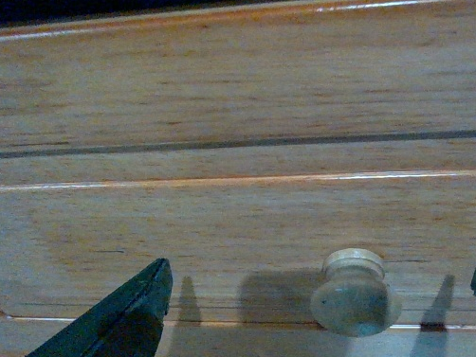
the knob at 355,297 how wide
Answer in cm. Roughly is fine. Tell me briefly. From the image, the width of the knob at 355,297 is estimated at 2 centimetres.
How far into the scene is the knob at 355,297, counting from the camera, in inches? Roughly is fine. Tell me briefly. The estimated depth of the knob at 355,297 from the camera is 4 inches.
